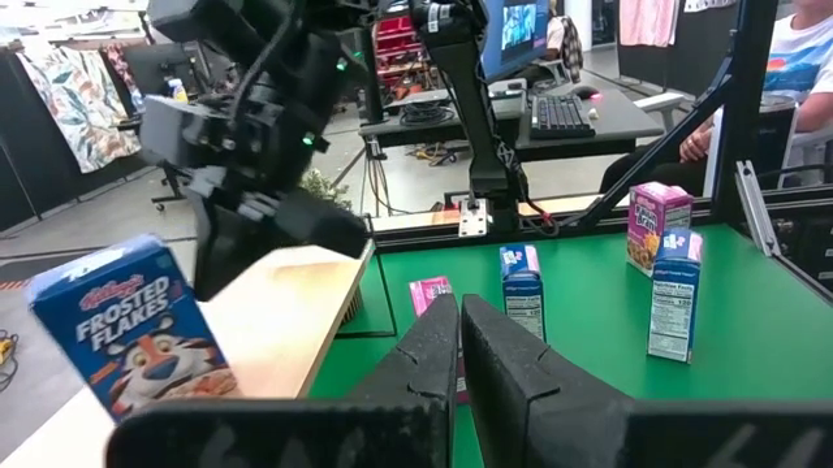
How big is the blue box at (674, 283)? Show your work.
Real size: about 13.8 cm
Edge pixels: (668, 357), (680, 229)
Size in pixels = sqrt((680 - 668)^2 + (357 - 229)^2) = 129 px
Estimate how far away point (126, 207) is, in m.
4.204
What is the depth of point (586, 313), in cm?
54.4
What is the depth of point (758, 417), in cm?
3.5
